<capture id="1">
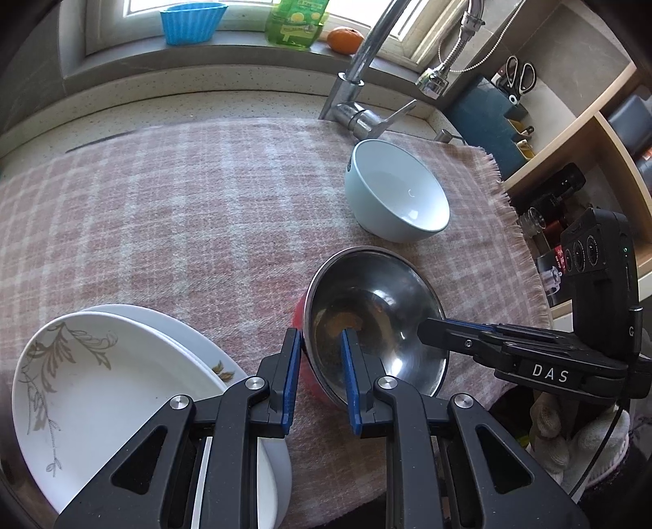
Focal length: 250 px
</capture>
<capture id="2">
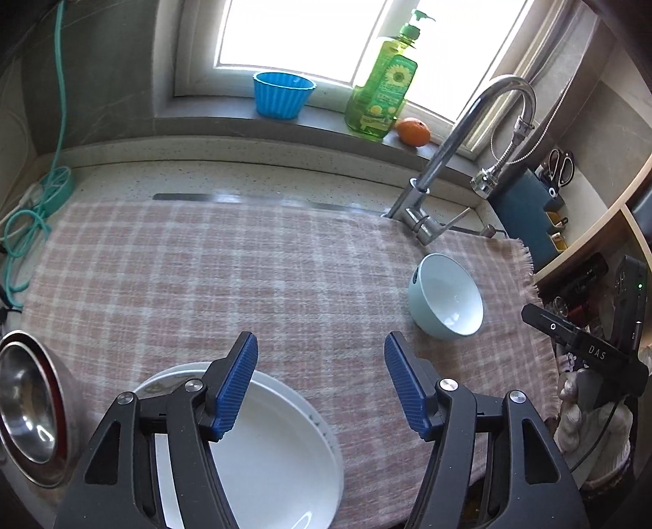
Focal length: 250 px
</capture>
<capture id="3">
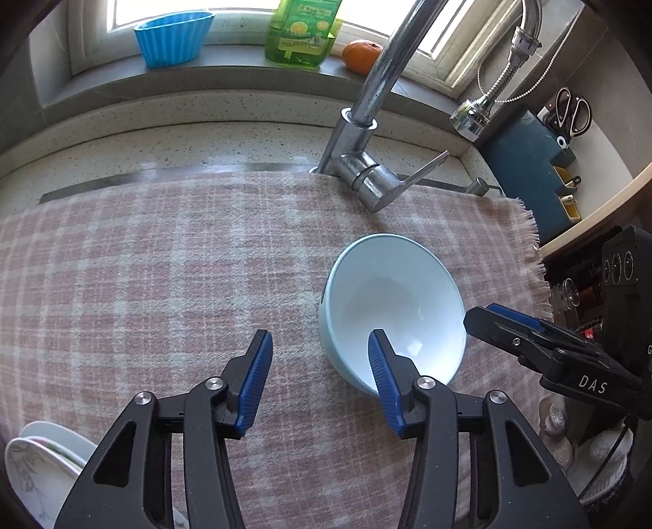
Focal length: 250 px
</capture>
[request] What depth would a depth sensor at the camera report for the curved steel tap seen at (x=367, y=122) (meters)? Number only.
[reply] 0.195
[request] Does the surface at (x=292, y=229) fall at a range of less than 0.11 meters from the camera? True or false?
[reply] False
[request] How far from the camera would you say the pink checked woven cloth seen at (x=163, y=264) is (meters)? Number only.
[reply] 0.166
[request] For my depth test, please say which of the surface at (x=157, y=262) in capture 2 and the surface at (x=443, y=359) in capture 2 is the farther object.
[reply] surface at (x=443, y=359) in capture 2
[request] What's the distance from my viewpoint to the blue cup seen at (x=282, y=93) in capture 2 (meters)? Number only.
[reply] 0.328
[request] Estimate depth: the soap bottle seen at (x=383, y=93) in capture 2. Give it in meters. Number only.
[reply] 0.348
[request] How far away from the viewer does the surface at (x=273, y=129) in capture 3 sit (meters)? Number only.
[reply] 0.308
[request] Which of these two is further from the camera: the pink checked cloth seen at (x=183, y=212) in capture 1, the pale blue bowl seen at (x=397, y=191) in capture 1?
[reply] pale blue bowl
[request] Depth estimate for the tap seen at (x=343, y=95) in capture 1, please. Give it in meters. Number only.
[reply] 0.267
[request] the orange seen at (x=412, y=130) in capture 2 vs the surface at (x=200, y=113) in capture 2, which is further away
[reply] orange seen at (x=412, y=130) in capture 2
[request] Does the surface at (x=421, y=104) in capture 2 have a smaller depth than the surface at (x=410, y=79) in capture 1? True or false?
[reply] False
